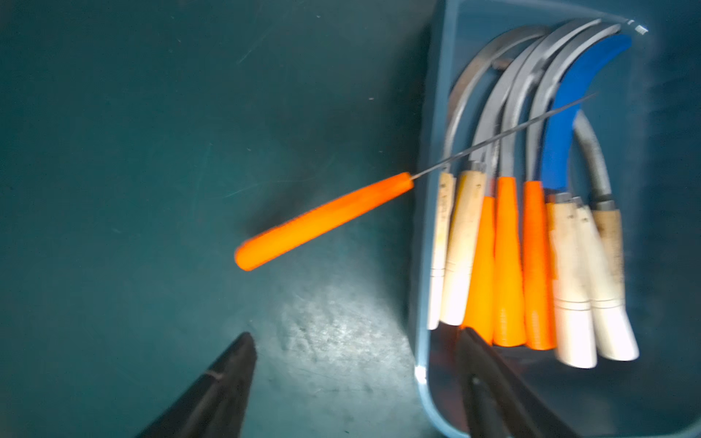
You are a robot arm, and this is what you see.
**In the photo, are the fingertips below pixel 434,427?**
No.

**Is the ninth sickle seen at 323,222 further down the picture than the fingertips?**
No.

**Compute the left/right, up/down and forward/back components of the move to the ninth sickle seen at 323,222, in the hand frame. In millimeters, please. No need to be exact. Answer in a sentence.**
Relative to the gripper's fingertips, the ninth sickle seen at 323,222 is positioned 16 mm to the left, 13 mm up and 75 mm forward.

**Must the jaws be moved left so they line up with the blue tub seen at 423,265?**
No

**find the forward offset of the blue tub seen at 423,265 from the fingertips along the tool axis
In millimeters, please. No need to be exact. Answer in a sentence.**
The approach-axis offset between the TCP and the blue tub seen at 423,265 is 66 mm.

